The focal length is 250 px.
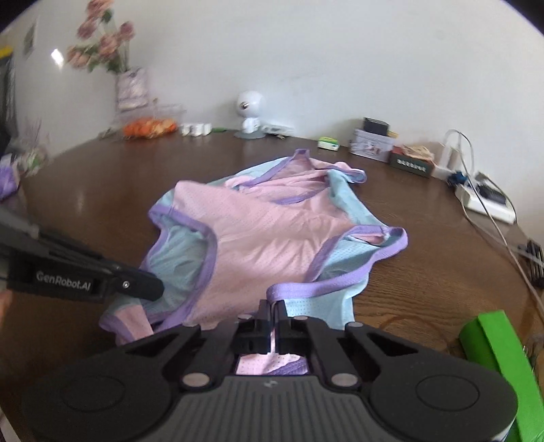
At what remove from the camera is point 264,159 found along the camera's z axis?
1.602 ft

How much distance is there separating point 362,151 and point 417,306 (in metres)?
0.467

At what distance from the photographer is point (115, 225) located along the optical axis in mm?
282

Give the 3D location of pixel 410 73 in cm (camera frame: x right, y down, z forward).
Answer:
(35.3, -43.6, 45.8)

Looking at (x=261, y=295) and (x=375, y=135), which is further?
(x=375, y=135)

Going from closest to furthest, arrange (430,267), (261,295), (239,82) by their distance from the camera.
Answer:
1. (261,295)
2. (430,267)
3. (239,82)

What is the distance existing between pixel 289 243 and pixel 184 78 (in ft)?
2.561

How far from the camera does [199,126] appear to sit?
2.114ft

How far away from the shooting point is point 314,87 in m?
0.582

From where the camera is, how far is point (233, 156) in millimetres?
499

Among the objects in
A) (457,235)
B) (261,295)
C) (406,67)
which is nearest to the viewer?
(261,295)

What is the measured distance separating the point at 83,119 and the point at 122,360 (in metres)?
1.565

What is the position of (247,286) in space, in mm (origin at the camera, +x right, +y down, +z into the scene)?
(-20, 34, 208)

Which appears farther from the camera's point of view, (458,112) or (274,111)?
(274,111)

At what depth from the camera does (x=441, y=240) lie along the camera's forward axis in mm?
294

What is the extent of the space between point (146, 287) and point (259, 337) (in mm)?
121

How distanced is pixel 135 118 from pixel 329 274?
830 millimetres

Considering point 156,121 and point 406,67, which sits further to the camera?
point 156,121

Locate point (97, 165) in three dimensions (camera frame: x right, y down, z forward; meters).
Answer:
(-0.418, -0.193, 0.481)

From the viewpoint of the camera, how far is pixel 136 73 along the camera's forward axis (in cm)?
64.4

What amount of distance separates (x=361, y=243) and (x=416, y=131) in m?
0.505

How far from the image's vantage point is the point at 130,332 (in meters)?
0.140

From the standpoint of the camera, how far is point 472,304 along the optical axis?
0.660 feet
